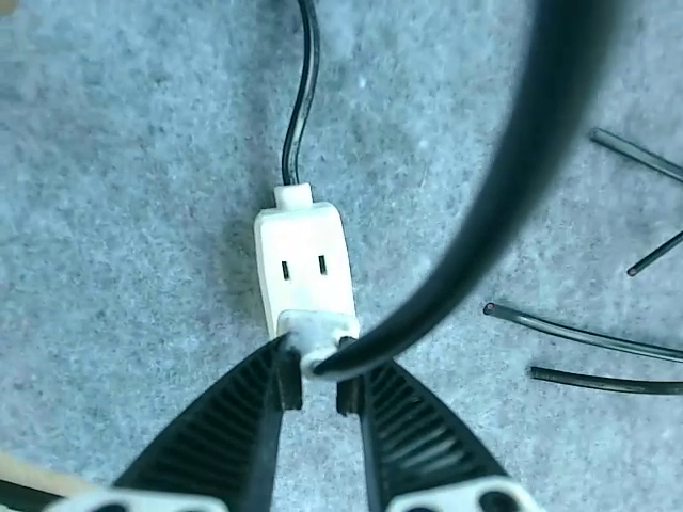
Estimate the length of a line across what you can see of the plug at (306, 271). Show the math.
True size ≈ 2.9 cm
Edges: (259, 278), (349, 265)
Apparent size = √((349 − 259)² + (278 − 265)²) = 91 px
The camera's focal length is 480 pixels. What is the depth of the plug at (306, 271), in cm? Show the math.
Distance = focal length × true size / apparent size = 480 × 2.9 / 91 = 15.3 cm
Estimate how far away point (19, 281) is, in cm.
15.3
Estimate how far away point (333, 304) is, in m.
0.150
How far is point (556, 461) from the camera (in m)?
0.217
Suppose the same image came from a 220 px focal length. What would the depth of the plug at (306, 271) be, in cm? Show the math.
Distance = focal length × true size / apparent size = 220 × 2.9 / 91 = 7.0 cm
